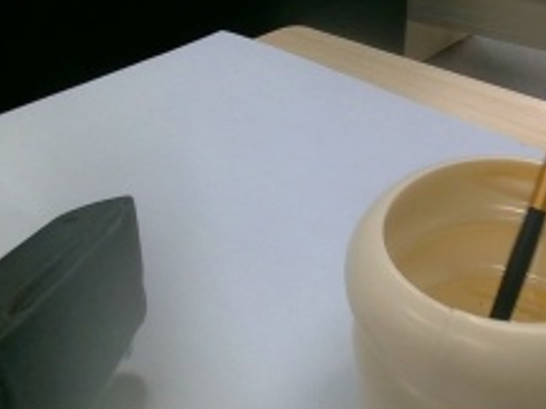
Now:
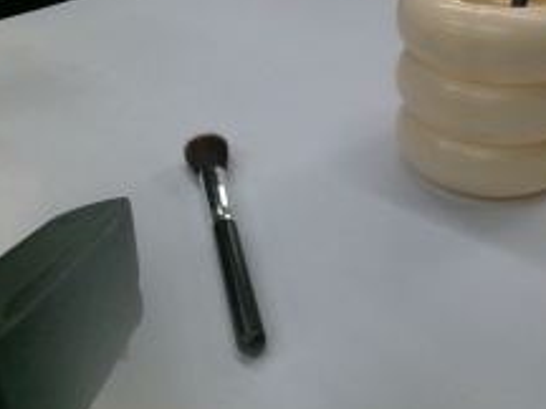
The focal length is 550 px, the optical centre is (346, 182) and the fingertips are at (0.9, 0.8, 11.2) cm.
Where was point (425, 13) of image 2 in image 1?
[379, 290]
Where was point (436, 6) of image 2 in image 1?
[392, 285]
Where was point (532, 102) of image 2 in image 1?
out of view
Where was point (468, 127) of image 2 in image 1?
out of view
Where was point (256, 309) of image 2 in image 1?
out of view
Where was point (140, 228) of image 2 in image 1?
out of view
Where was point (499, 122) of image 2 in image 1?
out of view
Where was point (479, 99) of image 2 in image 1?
out of view
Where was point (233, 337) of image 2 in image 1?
out of view
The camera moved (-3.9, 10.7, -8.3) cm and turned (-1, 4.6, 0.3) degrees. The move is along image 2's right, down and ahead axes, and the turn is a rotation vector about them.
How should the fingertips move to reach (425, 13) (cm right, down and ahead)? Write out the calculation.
Same point in image 1: (379, 290)
Lens distortion: small
Without the rotation = (379, 290) rotated by (1, -4.6, -0.3) degrees = (335, 280)
Shift in y = 280 - 13 = 267 px
Pixels from centre = 280 - 182 = 98 px
Depth = (focal length × move down - pixels from centre × move ahead) / shift = (550 × 10.7 - 98 × (-8.3)) / 267 = (5885 - (-813.4)) / 267 = 6698.4 / 267 = 25.1 cm
Right of the camera = (x - centre x) × depth / focal length = (425 - 346) × 25.1 / 550 = 3.6 cm
Down from the camera = (y - centre y) × depth / focal length = (13 - 182) × 25.1 / 550 = -7.7 cm
Offset = (right, down, depth) - fingertips = (3.6, -7.7, 25.1) - (0.9, 0.8, 11.2) = (2.7, -8.5, 13.9) cm
Would the fingertips close on that exact spot? no
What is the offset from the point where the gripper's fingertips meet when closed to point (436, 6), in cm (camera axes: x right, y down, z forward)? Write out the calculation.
Same point in image 1: (392, 285)
Lens distortion: small
Without the rotation = (392, 285) rotated by (1, -4.6, -0.3) degrees = (348, 275)
Shift in y = 275 - 6 = 269 px
Pixels from centre = 275 - 182 = 93 px
Depth = (focal length × move down - pixels from centre × move ahead) / shift = (550 × 10.7 - 93 × (-8.3)) / 269 = (5885 - (-771.9)) / 269 = 6656.9 / 269 = 24.7 cm
Right of the camera = (x - centre x) × depth / focal length = (436 - 346) × 24.7 / 550 = 4.0 cm
Down from the camera = (y - centre y) × depth / focal length = (6 - 182) × 24.7 / 550 = -7.9 cm
Offset = (right, down, depth) - fingertips = (4.0, -7.9, 24.7) - (0.9, 0.8, 11.2) = (3.1, -8.7, 13.5) cm
Would the fingertips close on that exact spot? no
